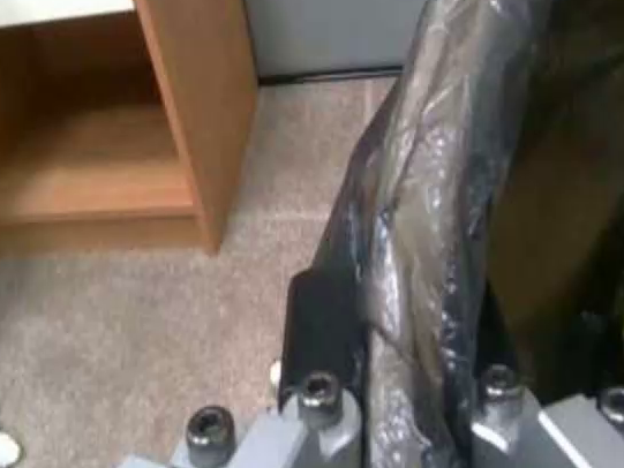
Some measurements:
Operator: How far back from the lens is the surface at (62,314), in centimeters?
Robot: The depth is 78.3 cm.
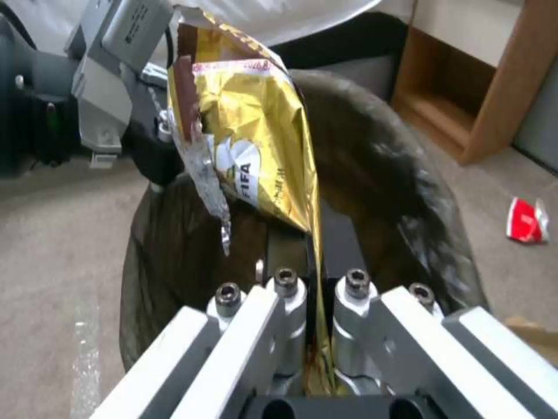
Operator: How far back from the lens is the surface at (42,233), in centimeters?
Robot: The depth is 78.5 cm.
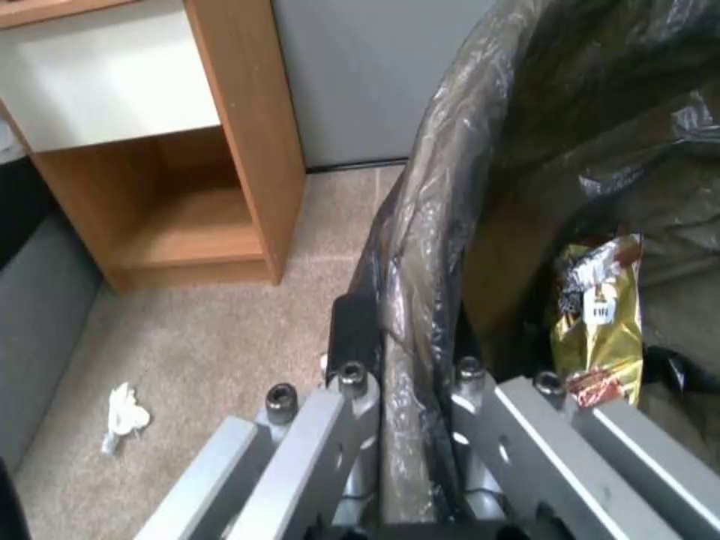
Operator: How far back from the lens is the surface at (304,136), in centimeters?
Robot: The depth is 96.1 cm.
